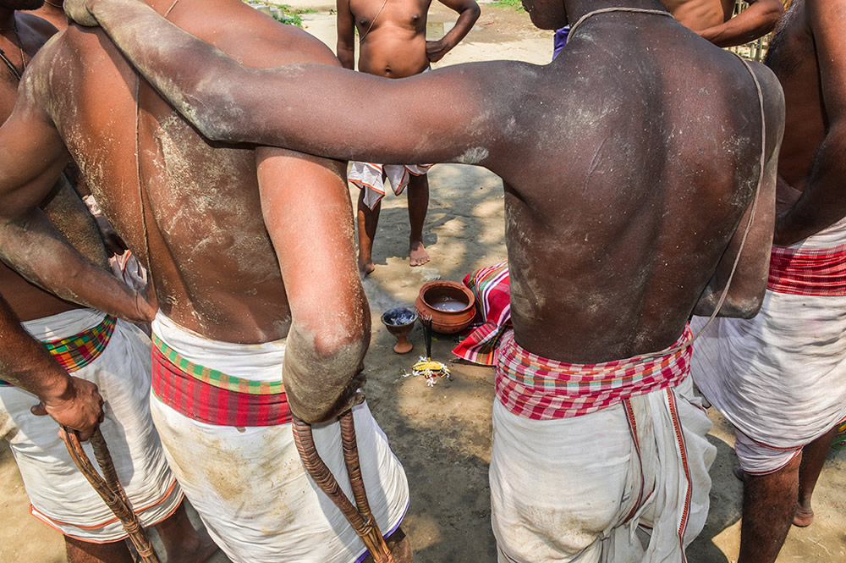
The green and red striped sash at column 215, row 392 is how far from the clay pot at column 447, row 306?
152cm

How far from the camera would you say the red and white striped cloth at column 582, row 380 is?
129cm

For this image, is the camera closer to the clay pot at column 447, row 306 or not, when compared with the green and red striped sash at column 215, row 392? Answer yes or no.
no

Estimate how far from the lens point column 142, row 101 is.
108cm

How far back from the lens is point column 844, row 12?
135cm

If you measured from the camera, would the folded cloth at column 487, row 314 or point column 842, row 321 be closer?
point column 842, row 321

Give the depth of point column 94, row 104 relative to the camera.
111cm

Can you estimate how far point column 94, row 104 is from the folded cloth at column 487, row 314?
168cm

